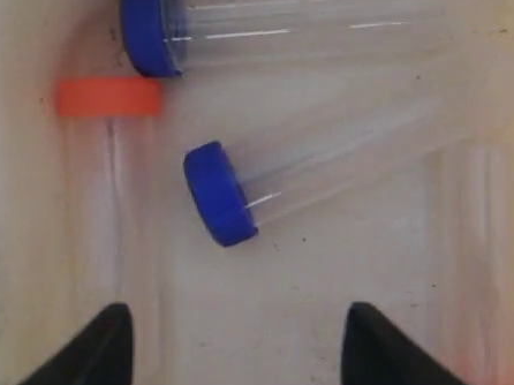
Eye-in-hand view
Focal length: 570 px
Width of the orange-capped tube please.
1.4 centimeters
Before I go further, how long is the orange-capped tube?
3.6 centimeters
